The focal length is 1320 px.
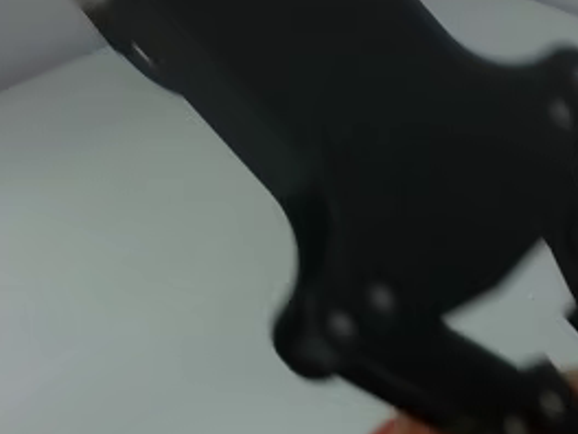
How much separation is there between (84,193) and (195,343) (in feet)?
0.613

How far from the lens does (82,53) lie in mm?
917

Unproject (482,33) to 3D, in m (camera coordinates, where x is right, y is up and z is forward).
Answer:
(0.111, 0.105, 0.770)

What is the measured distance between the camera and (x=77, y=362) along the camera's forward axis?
0.578 meters

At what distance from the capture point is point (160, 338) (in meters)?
0.578

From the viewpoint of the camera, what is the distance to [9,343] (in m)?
0.609

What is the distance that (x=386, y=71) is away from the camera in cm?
22.4

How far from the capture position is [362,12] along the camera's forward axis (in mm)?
225

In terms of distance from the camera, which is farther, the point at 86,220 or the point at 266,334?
the point at 86,220

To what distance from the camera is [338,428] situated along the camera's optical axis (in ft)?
1.606

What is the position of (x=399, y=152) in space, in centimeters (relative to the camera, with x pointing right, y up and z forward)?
(1.8, 1.1, 22.2)

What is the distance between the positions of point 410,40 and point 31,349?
40.7 centimetres

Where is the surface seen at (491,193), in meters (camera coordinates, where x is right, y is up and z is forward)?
(0.034, 0.004, 0.222)

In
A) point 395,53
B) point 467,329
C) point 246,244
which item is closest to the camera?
point 395,53

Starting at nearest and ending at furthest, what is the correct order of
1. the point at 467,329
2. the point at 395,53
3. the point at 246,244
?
the point at 395,53 < the point at 467,329 < the point at 246,244

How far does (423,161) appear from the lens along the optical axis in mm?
221

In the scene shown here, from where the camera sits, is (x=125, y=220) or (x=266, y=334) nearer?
(x=266, y=334)

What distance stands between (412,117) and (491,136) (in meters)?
0.014

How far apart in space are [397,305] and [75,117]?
628mm

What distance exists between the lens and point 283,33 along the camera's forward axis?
0.225m

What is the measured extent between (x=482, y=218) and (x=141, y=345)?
14.68 inches

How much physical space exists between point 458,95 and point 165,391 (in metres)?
0.339
